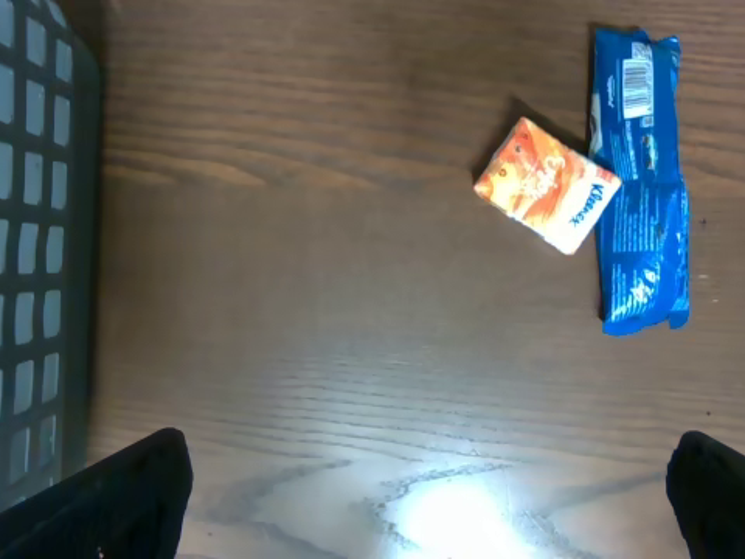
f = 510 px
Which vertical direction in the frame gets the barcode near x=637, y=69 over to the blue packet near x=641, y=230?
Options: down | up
down

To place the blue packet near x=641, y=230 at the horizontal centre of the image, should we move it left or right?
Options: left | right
left

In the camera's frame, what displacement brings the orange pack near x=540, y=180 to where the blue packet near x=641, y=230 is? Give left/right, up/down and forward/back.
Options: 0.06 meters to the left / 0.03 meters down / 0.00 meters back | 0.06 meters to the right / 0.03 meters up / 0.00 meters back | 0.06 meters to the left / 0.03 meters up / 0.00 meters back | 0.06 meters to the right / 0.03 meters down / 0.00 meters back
0.06 meters to the right / 0.03 meters down / 0.00 meters back

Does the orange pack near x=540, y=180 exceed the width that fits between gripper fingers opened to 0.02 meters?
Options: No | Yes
Yes

